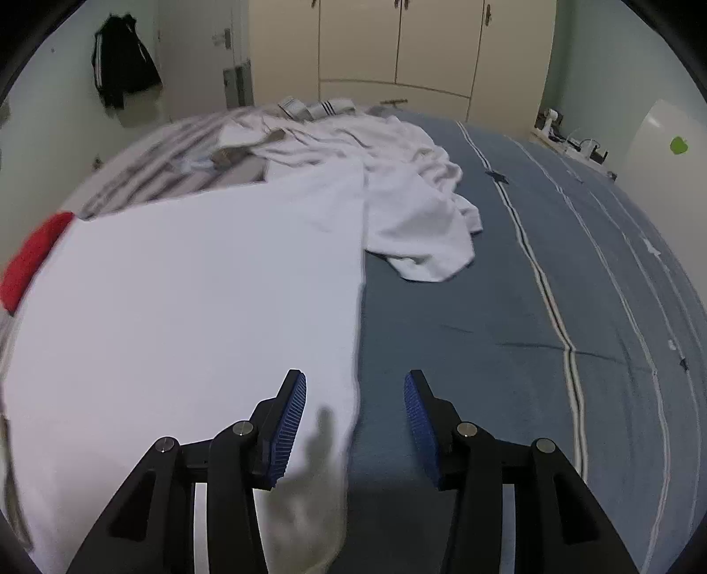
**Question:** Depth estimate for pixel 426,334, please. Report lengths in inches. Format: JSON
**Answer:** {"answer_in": 7.6}

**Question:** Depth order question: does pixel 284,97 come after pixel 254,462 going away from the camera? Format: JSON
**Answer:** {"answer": true}

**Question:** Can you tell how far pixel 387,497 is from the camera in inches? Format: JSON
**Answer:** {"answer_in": 4.9}

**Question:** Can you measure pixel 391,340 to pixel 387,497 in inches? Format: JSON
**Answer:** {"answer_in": 4.2}

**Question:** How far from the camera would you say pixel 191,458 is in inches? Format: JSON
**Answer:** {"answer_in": 2.5}

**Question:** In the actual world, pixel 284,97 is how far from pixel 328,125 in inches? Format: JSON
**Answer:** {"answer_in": 42.8}

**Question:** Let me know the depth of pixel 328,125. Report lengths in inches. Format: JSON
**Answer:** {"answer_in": 16.4}

